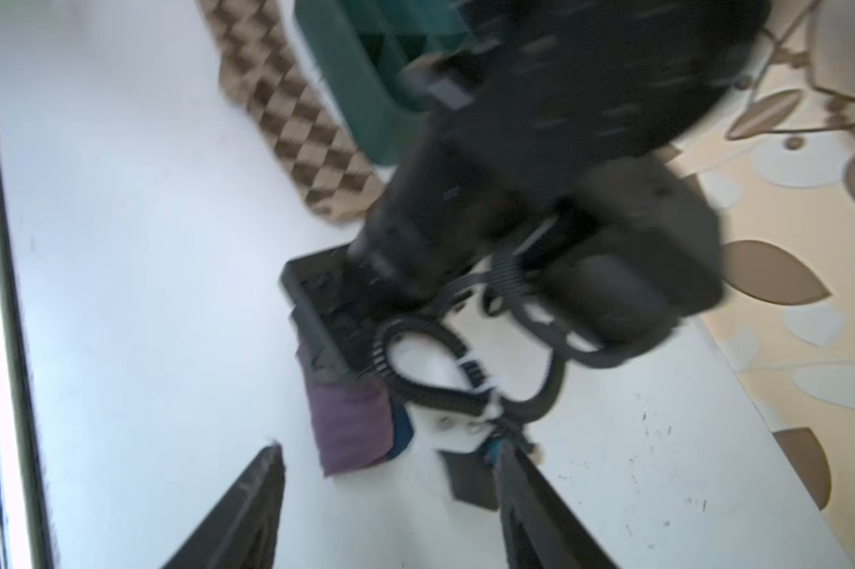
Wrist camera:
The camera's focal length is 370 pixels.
Question: Which lateral direction decreases the gripper's distance from the tan argyle sock at x=289, y=105?
Answer: left

Question: Please indicate whether the robot's gripper is to the left or right of the green divided tray at x=333, y=31 in the image.
Answer: right

Question: Does the gripper undershoot the green divided tray at x=333, y=31 with its fingertips when it advances 10 cm in its pointing direction?
Answer: Yep.

